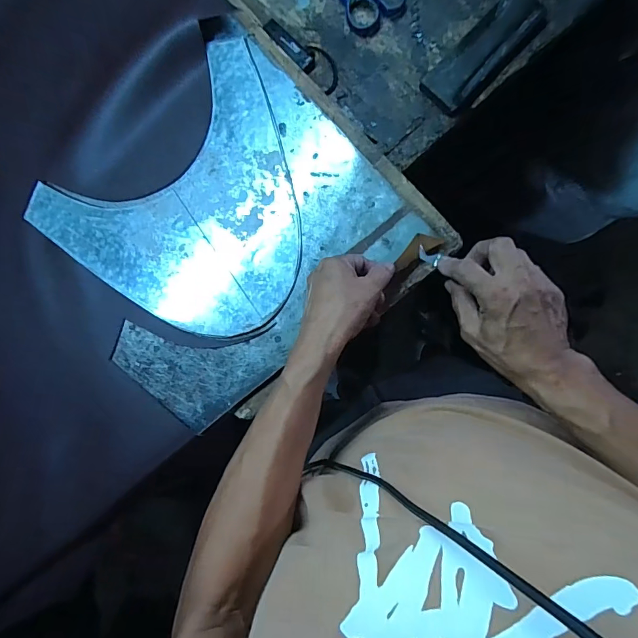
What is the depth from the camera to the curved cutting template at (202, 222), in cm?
50.0
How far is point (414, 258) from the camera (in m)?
0.435
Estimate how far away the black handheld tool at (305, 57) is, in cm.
51.0
